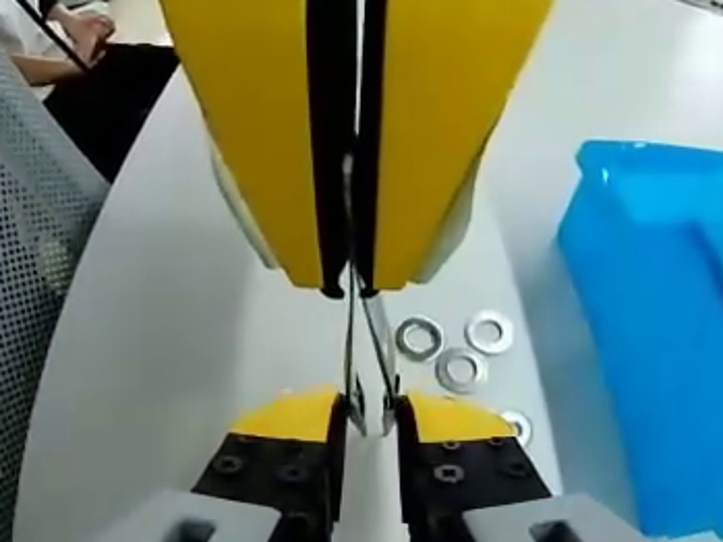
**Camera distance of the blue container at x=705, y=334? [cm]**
Approx. 16 cm.

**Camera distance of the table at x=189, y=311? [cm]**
Approx. 17 cm.

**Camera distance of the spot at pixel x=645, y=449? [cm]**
Approx. 12 cm.

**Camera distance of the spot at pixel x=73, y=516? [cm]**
Approx. 12 cm.

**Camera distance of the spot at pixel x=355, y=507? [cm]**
Approx. 13 cm.

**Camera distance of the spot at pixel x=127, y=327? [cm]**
Approx. 16 cm.

